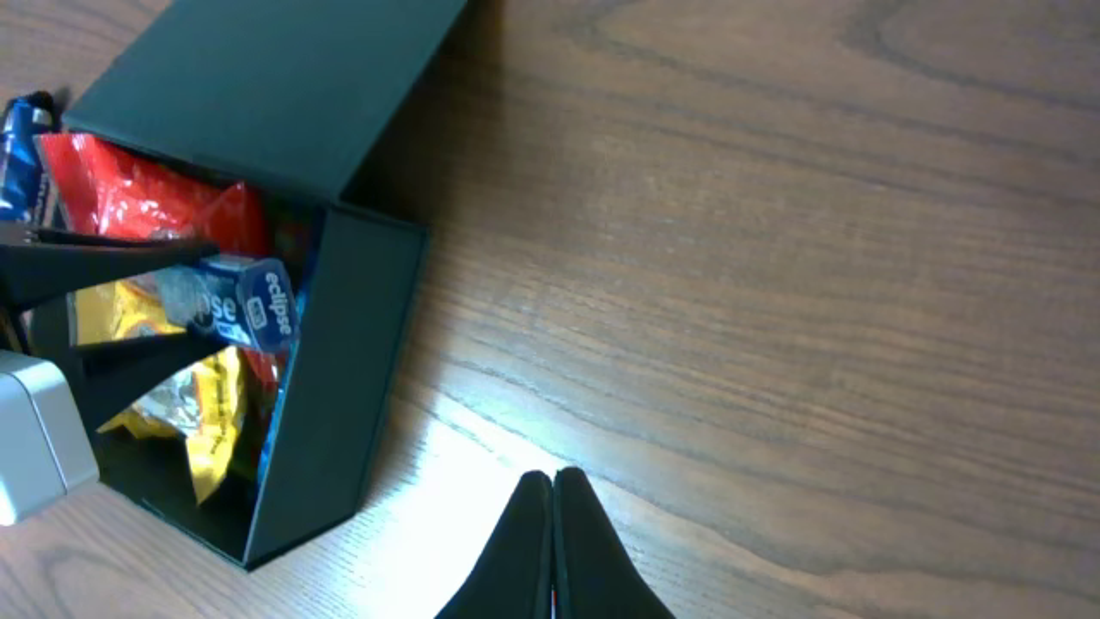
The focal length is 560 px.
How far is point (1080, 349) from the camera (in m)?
0.22
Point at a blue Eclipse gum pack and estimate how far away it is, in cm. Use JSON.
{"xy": [227, 298], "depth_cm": 24.0}
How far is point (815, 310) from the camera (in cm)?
25.2
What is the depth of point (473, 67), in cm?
31.3
